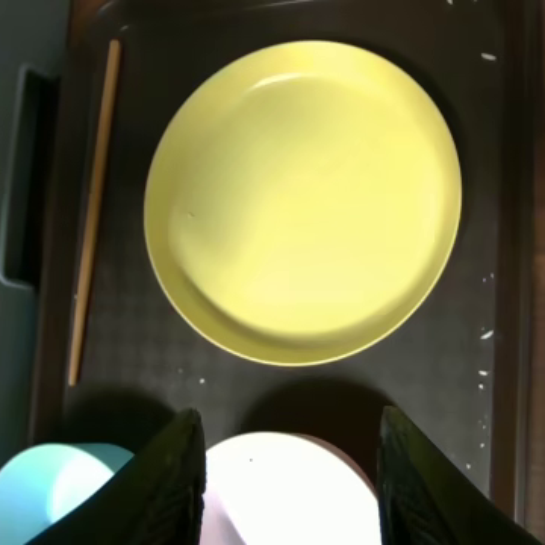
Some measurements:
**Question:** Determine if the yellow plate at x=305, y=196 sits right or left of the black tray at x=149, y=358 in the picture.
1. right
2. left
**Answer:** 1

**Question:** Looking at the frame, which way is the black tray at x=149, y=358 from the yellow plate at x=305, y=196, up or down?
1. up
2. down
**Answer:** 2

